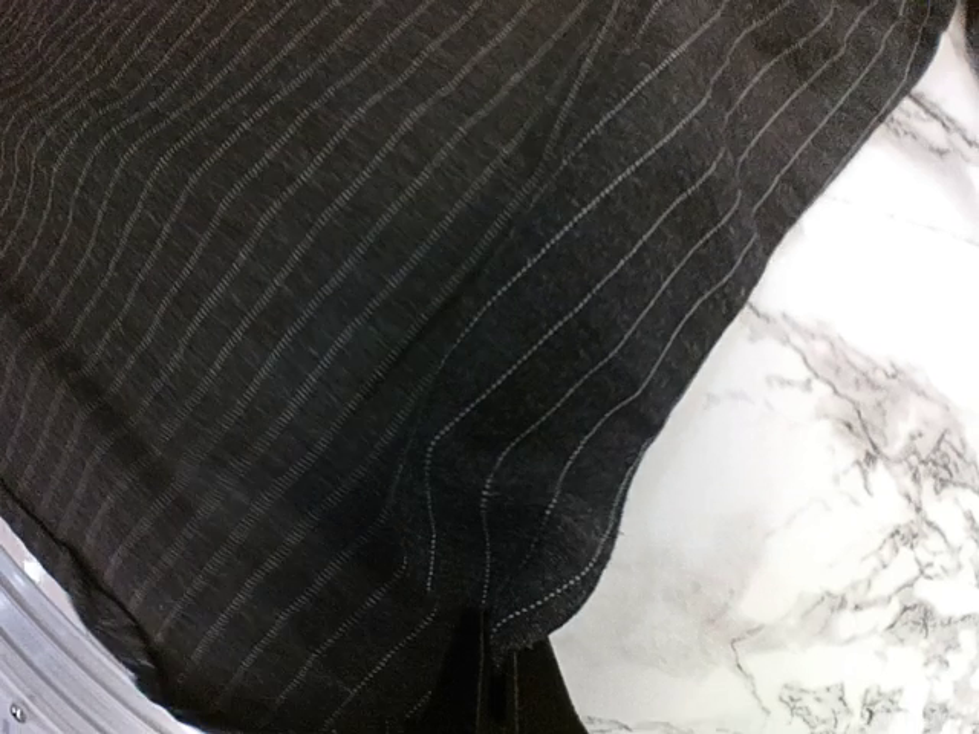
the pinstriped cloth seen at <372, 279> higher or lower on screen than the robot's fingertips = higher
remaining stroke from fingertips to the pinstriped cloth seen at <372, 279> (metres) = 0.052
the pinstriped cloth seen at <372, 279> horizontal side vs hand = left
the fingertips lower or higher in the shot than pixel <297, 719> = higher
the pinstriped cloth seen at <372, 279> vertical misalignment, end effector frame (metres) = up by 0.053
